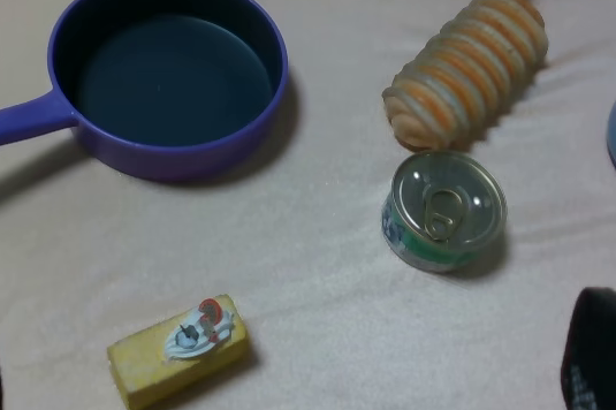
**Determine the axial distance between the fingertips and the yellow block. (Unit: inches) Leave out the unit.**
6.3

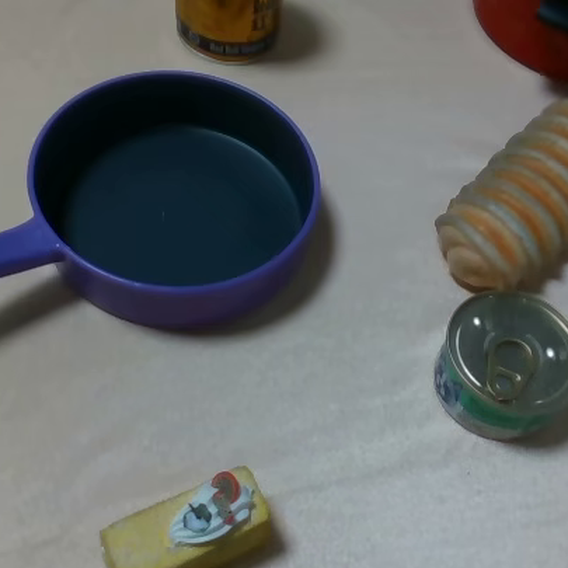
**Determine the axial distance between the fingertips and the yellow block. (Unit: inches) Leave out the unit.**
6.3

